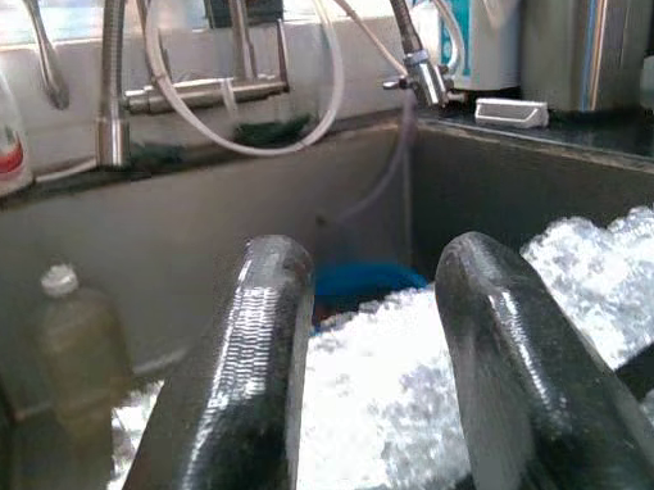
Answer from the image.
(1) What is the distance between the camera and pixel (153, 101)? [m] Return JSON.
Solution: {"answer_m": 0.520}
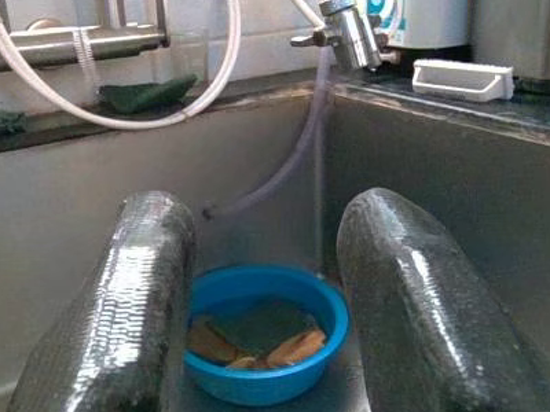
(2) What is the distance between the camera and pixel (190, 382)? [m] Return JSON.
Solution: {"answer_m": 0.481}
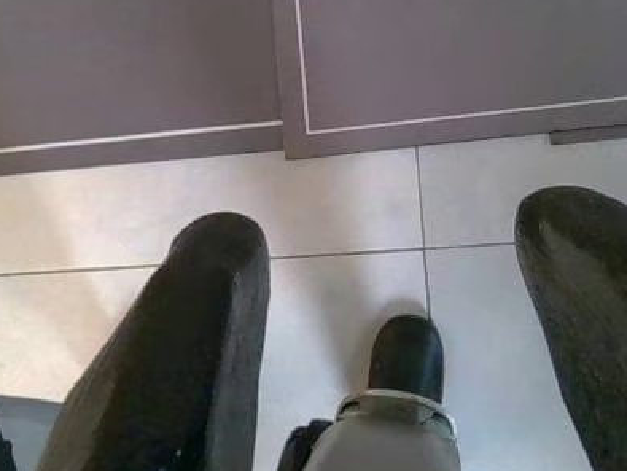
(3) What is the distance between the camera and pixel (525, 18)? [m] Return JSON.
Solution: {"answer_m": 0.602}
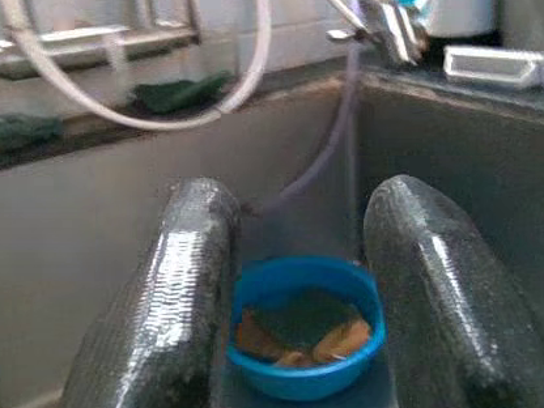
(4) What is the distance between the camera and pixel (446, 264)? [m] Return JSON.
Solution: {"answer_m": 0.069}
